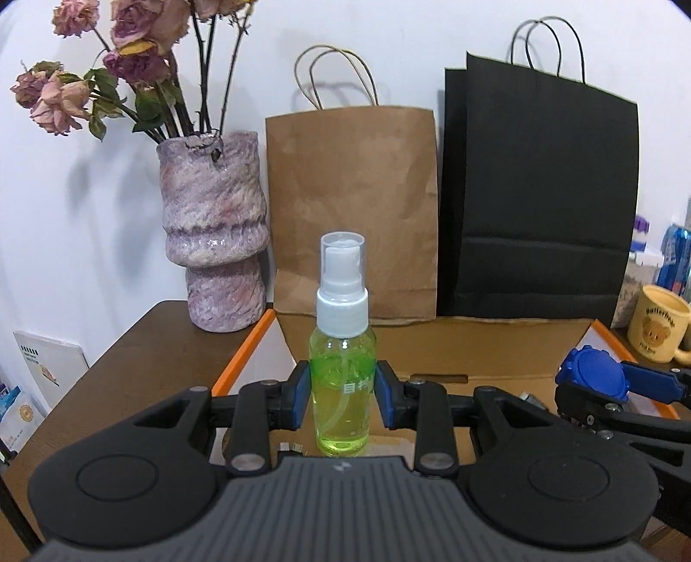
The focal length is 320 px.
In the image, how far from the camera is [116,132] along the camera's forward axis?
0.395 meters

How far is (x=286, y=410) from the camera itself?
3.78 inches

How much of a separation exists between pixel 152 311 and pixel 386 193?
389 millimetres

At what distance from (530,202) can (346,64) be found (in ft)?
0.940

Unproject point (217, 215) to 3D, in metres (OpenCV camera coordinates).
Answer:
(-0.135, -0.077, 0.319)

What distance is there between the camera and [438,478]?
0.181 feet

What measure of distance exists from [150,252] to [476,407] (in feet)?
1.788

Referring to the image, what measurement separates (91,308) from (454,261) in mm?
698

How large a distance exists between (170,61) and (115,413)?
1.129 feet

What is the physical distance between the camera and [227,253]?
33.8 cm

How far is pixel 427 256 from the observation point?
0.371 m

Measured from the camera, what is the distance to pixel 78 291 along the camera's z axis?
52.5 cm

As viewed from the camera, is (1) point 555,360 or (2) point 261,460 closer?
(2) point 261,460

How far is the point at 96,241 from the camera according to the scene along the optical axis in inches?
18.77

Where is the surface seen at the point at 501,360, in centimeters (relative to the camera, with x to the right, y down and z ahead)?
(15.7, 7.1, 28.8)

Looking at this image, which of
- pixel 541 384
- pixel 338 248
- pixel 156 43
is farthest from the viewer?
pixel 541 384

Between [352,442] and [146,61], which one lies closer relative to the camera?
[352,442]

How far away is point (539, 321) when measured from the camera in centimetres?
26.7

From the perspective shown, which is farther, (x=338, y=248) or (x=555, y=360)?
(x=555, y=360)

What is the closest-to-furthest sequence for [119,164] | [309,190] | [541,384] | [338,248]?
[338,248] → [541,384] → [309,190] → [119,164]

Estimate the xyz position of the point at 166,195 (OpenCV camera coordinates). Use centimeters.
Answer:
(-19.9, -10.4, 31.4)

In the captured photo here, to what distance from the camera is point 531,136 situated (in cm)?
27.2

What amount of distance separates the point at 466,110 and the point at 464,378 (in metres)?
0.270
